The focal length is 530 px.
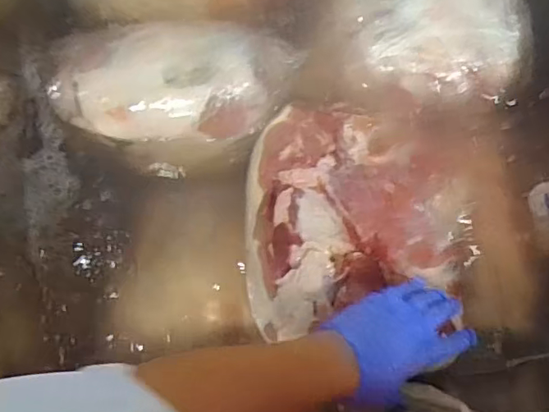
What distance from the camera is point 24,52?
0.702 m

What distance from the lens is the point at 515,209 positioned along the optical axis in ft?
2.268

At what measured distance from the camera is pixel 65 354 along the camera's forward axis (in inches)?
27.16

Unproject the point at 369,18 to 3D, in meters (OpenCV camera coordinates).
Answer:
(0.123, -0.242, 0.687)

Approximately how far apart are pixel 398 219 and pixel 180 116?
300 millimetres

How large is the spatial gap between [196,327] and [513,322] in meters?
0.415

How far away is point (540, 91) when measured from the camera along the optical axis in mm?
676

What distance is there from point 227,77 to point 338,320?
0.326 metres

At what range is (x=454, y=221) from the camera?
671 millimetres

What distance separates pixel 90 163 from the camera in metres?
0.694

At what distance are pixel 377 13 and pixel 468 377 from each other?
0.480 metres

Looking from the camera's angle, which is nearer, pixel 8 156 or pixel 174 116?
pixel 174 116

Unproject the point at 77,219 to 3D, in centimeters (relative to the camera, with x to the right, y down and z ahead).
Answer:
(-25.3, 1.7, 68.4)

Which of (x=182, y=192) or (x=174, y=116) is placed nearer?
(x=174, y=116)

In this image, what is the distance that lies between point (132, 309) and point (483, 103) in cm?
51.8

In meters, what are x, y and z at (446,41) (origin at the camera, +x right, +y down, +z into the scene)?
(0.214, -0.206, 0.665)

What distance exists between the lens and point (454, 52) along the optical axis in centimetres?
66.5

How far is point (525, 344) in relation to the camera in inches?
27.56

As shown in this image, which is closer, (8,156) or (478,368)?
(478,368)

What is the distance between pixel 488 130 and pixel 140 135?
1.454ft

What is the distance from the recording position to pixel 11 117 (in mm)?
734
